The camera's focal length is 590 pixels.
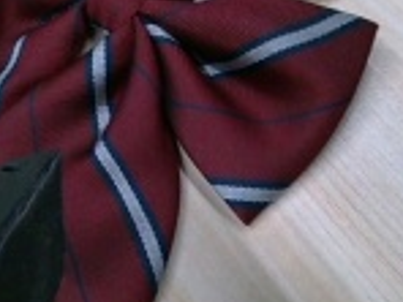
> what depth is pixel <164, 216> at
14.1cm
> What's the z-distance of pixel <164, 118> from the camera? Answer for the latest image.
14.6cm
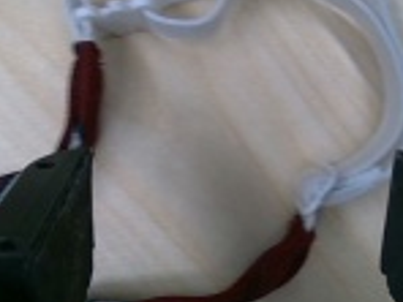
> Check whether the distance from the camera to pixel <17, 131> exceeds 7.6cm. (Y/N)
Y
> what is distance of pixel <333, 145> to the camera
13.6cm
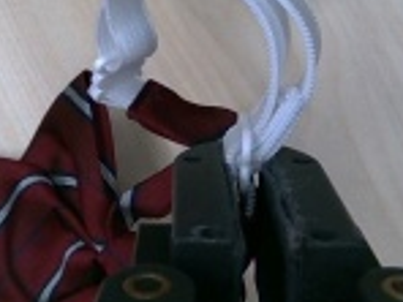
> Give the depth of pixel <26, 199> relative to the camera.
20.7cm
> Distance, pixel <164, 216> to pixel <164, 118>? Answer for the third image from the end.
2.4cm
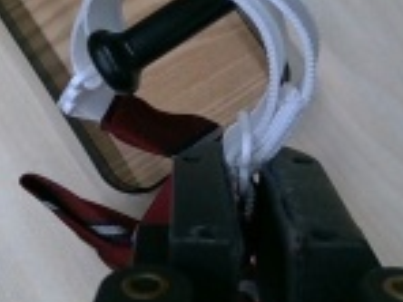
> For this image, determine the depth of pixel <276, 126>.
10.1cm
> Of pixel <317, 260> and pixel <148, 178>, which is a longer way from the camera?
Pixel <148, 178>
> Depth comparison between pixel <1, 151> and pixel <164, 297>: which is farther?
Pixel <1, 151>
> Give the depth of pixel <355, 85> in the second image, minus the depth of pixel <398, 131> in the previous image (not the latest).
-9.7cm
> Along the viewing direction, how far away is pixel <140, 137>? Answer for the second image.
13.7cm
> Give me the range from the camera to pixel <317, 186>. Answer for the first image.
14.1cm
